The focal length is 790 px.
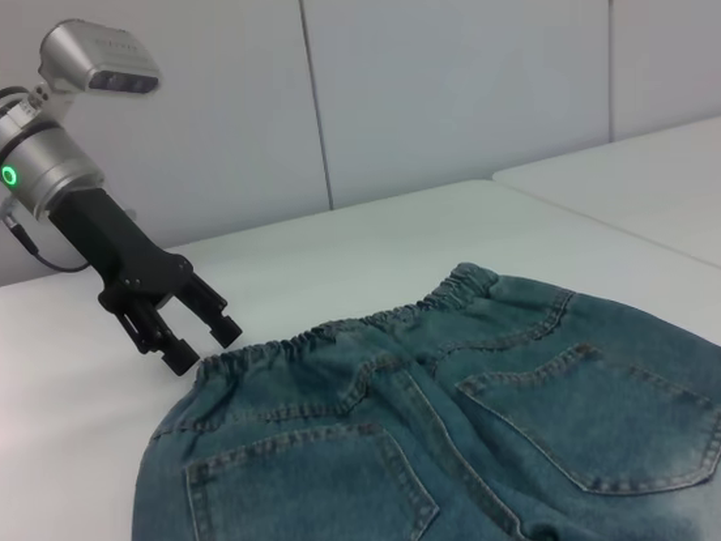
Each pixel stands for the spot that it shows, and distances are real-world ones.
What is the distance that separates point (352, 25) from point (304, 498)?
22.19 inches

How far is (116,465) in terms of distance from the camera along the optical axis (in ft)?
1.561

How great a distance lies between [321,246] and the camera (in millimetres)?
791

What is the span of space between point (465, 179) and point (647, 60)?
0.883ft

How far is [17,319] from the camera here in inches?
28.24

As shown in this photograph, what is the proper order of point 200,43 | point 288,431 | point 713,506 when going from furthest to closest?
point 200,43 > point 288,431 > point 713,506

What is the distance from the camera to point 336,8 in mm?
821

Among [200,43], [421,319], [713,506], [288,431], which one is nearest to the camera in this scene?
[713,506]

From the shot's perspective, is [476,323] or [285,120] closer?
[476,323]

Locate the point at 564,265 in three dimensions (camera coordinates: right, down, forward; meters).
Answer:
(0.171, -0.004, 0.664)

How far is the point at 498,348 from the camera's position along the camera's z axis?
0.536 m

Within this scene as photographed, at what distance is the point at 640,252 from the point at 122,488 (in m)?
0.451

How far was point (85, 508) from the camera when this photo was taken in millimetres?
440

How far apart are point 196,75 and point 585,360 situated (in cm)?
49.9

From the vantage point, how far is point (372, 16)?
0.838 meters

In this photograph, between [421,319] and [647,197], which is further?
[647,197]

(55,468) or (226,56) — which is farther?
(226,56)

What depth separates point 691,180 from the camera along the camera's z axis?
829mm

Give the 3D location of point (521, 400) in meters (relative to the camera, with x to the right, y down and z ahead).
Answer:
(0.096, 0.078, 0.474)

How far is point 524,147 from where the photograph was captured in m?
0.963

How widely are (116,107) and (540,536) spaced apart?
24.04 inches

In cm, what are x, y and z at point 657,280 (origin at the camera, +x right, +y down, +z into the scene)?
(23.0, 0.8, 61.5)

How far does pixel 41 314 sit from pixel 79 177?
243mm
